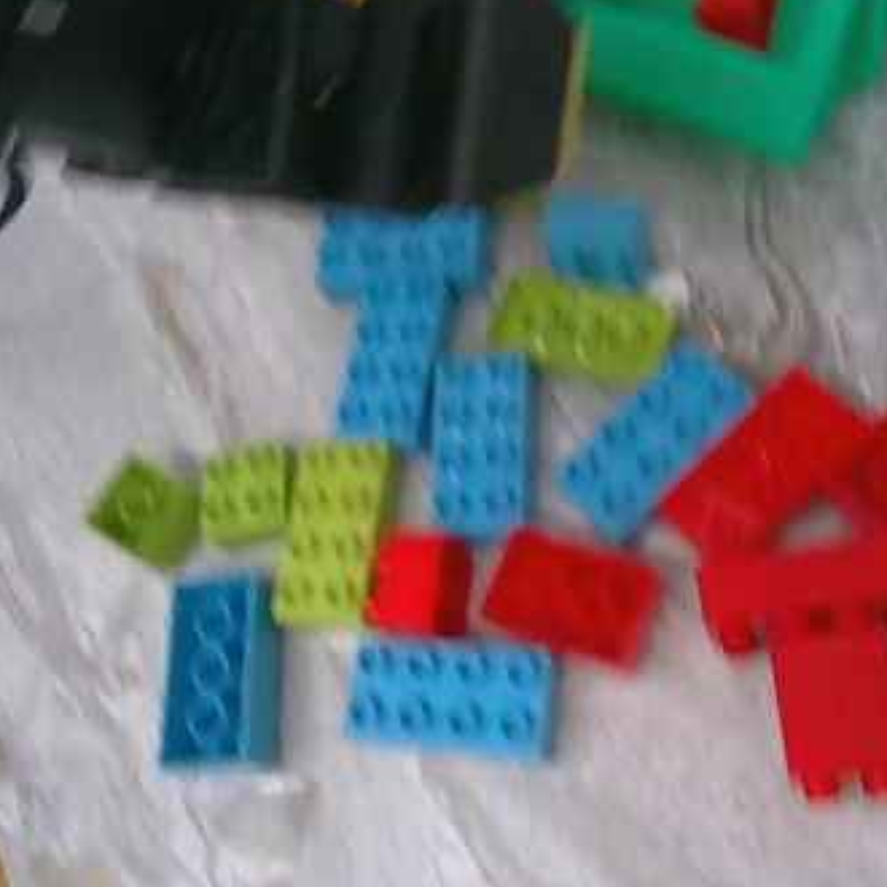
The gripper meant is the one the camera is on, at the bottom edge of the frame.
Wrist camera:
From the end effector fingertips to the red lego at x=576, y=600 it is 22.4 cm.
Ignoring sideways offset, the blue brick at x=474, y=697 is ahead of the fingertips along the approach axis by 18.9 cm.
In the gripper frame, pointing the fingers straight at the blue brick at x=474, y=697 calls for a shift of 1.2 cm to the left and 12.1 cm down.
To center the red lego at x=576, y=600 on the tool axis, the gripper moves 1.9 cm to the right and 9.5 cm down.
